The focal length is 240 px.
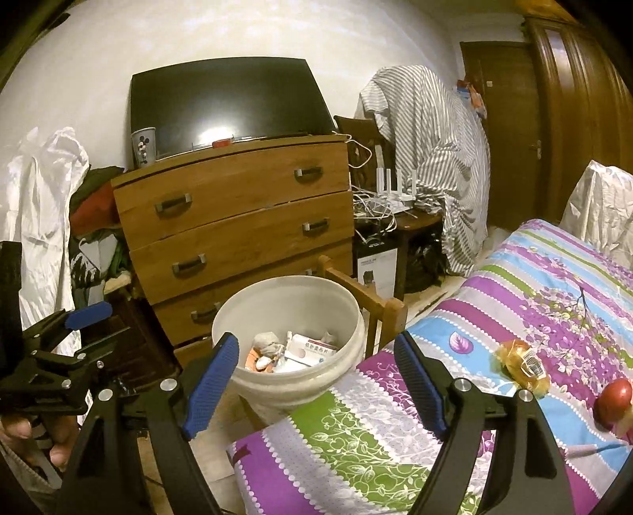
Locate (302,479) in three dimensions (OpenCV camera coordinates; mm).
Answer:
(-13, 199, 170)

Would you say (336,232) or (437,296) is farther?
(437,296)

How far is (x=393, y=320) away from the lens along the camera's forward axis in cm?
36.2

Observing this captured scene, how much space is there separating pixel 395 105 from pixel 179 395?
1539mm

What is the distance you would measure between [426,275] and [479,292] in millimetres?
841

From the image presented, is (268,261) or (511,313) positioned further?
(268,261)

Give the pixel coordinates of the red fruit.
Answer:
[613,398]

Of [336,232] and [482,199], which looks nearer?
[336,232]

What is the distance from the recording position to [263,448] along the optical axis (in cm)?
21.3

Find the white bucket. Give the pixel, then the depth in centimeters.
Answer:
(289, 380), 26.8 centimeters

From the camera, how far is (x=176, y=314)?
0.68 m

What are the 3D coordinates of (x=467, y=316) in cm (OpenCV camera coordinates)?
(26.2, 7.8, 35.7)

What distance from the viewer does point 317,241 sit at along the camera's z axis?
0.86 meters

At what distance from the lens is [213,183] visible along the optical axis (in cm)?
60.5

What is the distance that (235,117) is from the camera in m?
0.77

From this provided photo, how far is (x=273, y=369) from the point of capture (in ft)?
1.40

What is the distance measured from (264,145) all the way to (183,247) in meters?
0.37

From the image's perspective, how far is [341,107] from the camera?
1138 millimetres

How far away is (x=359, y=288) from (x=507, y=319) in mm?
295
